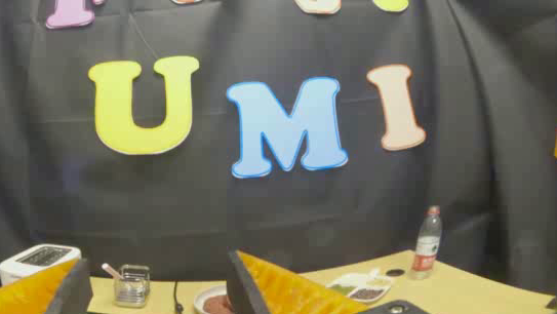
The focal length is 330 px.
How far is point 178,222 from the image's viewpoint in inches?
37.23

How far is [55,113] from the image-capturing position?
0.864m

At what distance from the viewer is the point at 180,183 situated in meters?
0.949

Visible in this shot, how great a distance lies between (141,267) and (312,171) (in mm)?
596

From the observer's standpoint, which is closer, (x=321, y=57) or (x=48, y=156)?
(x=48, y=156)

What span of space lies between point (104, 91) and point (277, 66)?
1.899 ft

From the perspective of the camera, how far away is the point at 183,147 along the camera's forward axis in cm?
95.7

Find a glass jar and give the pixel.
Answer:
(131, 285)

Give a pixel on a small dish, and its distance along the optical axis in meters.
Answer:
[212, 304], 0.745 meters

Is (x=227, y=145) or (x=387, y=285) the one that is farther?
(x=227, y=145)

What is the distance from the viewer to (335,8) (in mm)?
1123

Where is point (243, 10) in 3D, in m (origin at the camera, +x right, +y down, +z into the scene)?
(-0.097, -0.576, 1.047)

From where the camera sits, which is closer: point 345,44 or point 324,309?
point 324,309

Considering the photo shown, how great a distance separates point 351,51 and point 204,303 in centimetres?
100.3

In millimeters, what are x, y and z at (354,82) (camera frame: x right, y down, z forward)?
(276, -274, 1108)

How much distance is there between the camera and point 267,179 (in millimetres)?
1016

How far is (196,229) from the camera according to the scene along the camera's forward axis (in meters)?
0.958

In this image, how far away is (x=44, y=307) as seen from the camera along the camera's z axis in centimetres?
9.6

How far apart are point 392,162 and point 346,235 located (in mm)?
311
